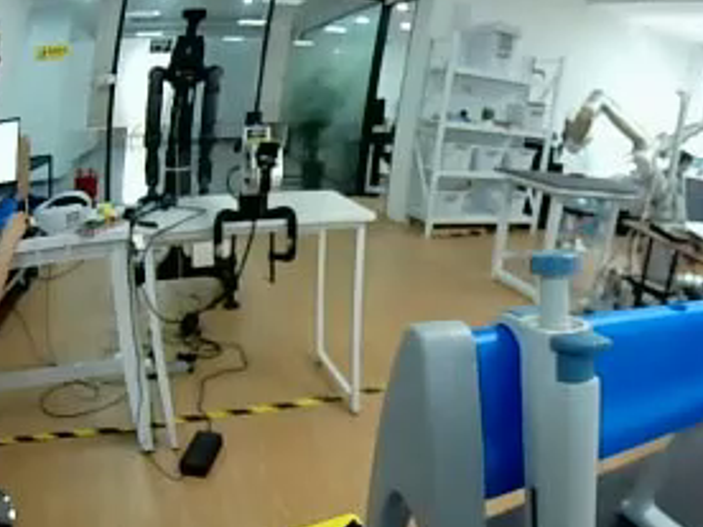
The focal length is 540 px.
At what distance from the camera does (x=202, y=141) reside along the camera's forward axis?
2.94 metres

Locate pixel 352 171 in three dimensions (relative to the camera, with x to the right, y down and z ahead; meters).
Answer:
(-0.020, -1.010, 6.037)

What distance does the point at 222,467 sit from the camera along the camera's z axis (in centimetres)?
167.5

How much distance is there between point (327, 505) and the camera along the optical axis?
1.51 metres

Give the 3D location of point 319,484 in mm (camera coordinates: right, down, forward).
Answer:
(-133, 672, 1604)

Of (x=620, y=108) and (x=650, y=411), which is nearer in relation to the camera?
(x=650, y=411)

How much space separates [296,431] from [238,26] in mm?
4576

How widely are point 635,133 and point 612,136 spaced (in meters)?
2.72

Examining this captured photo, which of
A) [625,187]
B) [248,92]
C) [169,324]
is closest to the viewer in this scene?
[169,324]

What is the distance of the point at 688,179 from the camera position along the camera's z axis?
6.577ft

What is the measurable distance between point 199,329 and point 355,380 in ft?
3.39

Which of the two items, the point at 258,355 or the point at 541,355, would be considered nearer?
the point at 541,355

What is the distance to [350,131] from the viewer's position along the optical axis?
5908 millimetres

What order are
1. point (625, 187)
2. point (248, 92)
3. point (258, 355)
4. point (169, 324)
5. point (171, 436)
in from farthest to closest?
point (248, 92)
point (625, 187)
point (169, 324)
point (258, 355)
point (171, 436)

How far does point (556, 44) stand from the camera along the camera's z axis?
4.76 metres

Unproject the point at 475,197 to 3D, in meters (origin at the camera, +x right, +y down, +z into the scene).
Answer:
(1.082, -0.595, 4.732)

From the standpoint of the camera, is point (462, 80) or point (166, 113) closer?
point (166, 113)

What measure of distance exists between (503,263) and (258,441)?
257.4cm

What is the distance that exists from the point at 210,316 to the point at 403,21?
155.95 inches

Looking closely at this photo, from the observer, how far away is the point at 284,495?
1.55 metres

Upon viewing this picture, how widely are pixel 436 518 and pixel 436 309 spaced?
2854 mm

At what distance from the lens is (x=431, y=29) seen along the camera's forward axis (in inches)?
176.23

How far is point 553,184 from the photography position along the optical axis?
302.1 cm
